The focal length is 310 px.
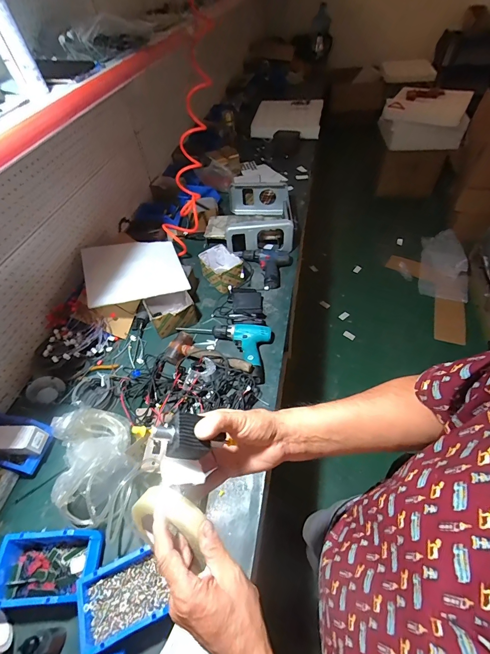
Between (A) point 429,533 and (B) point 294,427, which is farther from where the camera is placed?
(B) point 294,427

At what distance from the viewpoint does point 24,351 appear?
0.93 meters

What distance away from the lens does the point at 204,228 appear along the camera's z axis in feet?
4.35

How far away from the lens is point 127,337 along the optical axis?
1.03 m

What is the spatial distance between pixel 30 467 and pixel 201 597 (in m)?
0.67

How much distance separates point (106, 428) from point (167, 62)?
47.36 inches

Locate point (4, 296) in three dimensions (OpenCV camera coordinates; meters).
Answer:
(-0.643, -0.082, 0.839)

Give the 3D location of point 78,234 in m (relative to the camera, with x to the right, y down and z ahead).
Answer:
(-0.576, -0.320, 1.084)

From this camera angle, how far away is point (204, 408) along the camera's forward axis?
0.86 meters

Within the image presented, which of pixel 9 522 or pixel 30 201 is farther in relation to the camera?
pixel 30 201

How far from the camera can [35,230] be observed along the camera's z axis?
913 millimetres

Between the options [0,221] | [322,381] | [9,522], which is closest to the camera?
[9,522]

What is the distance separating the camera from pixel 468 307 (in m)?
2.03

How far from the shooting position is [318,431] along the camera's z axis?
40.4 centimetres

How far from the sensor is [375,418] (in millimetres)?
400

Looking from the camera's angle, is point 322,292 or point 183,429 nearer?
point 183,429

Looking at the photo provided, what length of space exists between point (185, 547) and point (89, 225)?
110.4 cm

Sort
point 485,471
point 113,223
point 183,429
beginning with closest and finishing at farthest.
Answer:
point 485,471
point 183,429
point 113,223

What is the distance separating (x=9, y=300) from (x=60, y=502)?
1.827ft

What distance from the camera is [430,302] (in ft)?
6.74

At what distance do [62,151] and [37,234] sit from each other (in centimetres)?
26.7

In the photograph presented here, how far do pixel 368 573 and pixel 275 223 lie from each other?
1070 mm

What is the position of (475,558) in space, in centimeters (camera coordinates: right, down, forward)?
(14.5, 14.6, 19.7)
